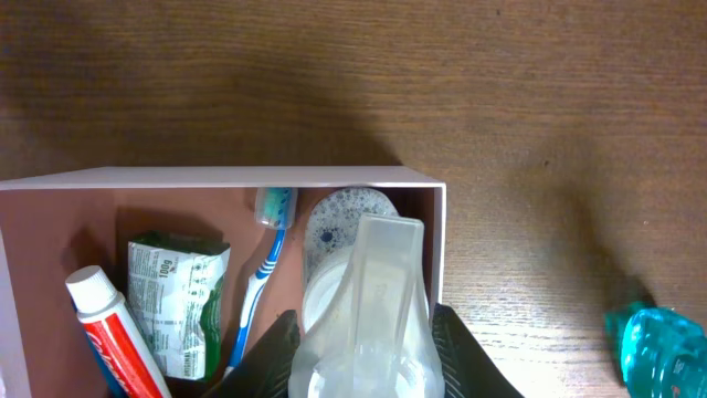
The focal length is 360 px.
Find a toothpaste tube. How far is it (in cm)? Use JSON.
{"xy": [99, 300], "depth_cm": 18.0}
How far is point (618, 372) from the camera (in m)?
0.270
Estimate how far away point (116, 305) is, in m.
0.185
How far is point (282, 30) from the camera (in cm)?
22.1
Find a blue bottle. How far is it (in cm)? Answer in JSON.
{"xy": [664, 342], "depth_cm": 23.6}
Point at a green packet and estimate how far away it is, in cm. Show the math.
Position in the image: (178, 264)
Edges: (166, 375), (180, 235)
Apparent size = √((180 - 166)² + (375 - 235)²) = 141 px
True size ≈ 8.6 cm
Depth = focal length · true size / apparent size = 360 · 8.6 / 141 = 22.0 cm
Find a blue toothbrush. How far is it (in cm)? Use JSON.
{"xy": [276, 200], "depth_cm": 22.7}
